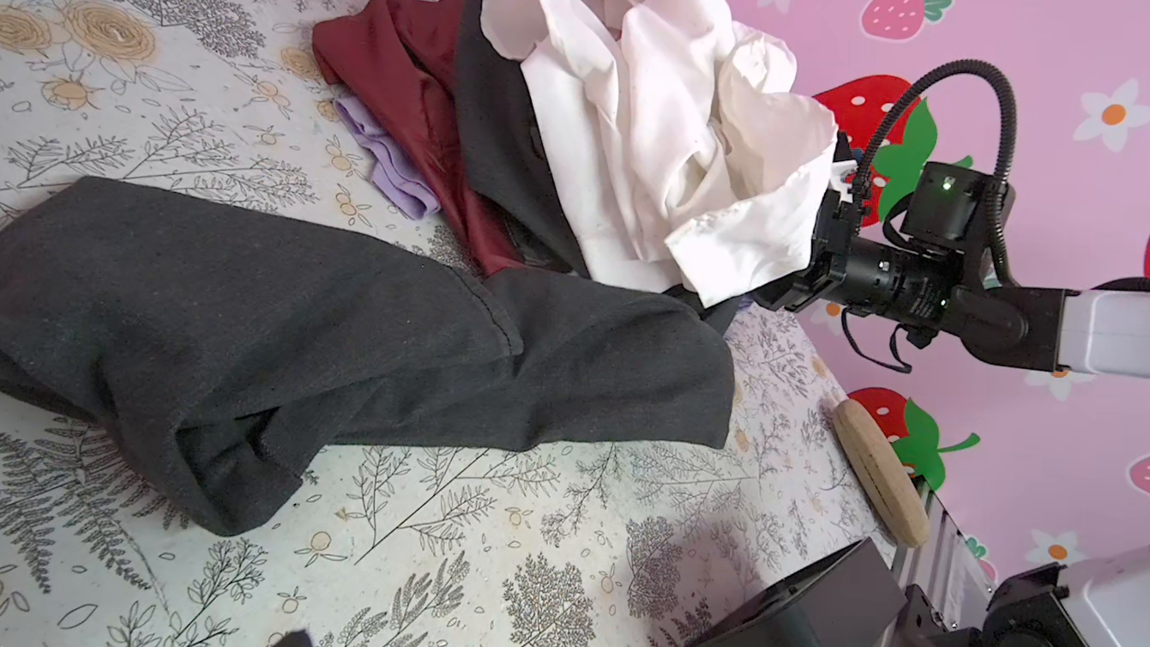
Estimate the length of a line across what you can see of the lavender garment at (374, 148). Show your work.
Real size ≈ 9.7 cm
Edges: (337, 99), (425, 216)
Size in the image = √((425 − 337)² + (216 − 99)²) = 146 px
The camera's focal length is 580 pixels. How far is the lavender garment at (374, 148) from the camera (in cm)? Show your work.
Distance = focal length × real size ÷ size in the image = 580 × 9.7 ÷ 146 = 38.5 cm
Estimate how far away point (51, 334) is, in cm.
19.8
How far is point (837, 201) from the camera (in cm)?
43.0
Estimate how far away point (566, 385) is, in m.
0.344
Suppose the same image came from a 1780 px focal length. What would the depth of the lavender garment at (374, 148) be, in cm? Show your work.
Distance = focal length × real size ÷ size in the image = 1780 × 9.7 ÷ 146 = 118.3 cm
